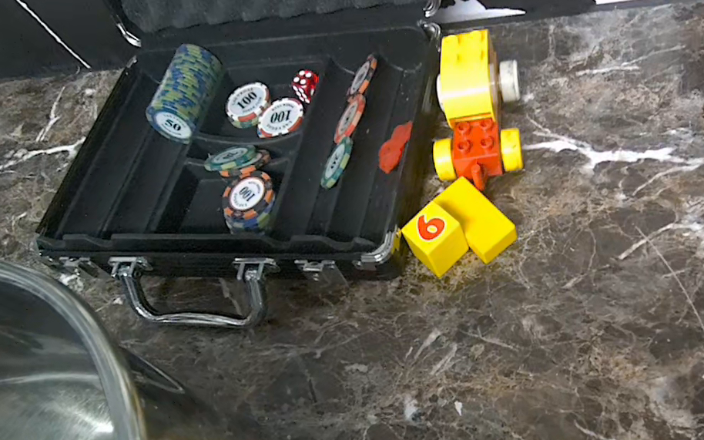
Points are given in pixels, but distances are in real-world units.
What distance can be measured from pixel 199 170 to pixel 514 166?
0.25 m

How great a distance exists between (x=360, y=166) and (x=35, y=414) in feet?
0.77

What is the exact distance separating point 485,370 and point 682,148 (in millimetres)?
196

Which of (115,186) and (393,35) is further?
(115,186)

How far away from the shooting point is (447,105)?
346 millimetres

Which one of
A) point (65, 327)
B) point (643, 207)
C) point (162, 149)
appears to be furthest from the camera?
point (162, 149)

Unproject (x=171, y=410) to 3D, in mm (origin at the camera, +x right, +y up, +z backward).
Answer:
(-59, -61, -188)

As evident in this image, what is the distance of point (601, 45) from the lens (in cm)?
39.9

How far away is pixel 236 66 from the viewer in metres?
0.51

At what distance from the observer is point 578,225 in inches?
12.66

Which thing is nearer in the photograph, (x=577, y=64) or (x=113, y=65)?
(x=577, y=64)

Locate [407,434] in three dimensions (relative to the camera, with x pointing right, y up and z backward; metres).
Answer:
(0.032, -0.117, -0.293)

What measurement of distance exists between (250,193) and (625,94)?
0.924ft

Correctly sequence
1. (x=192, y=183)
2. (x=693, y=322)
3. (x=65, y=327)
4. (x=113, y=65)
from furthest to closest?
(x=113, y=65), (x=192, y=183), (x=693, y=322), (x=65, y=327)

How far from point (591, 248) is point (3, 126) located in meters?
0.60

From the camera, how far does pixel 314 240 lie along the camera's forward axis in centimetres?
34.6

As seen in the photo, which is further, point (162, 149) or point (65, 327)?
point (162, 149)

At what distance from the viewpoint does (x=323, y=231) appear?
1.246 feet

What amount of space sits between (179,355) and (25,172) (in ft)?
0.96

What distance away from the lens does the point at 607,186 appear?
0.33 m

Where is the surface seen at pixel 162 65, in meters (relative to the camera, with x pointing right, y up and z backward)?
(-0.152, 0.118, -0.534)

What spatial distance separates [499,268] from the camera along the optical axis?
327 mm

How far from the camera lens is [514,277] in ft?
1.05
